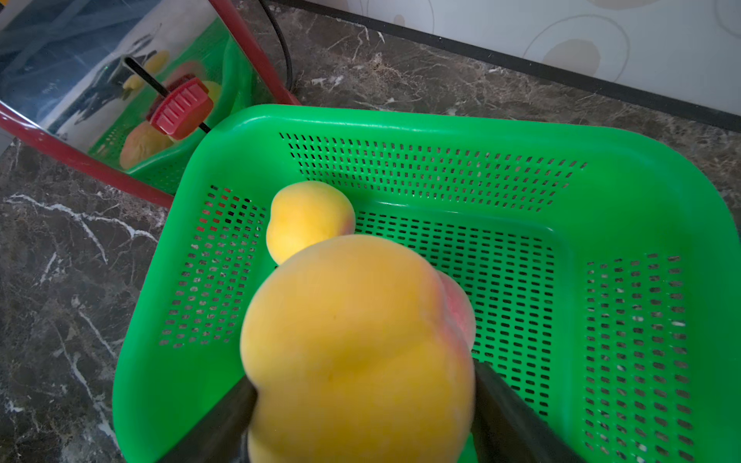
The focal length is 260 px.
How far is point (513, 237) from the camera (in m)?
0.253
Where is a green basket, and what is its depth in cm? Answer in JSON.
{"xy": [577, 227], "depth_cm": 22.6}
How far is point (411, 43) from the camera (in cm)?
33.3
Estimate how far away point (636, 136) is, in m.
0.167
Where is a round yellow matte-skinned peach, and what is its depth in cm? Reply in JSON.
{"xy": [359, 365], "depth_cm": 6.7}
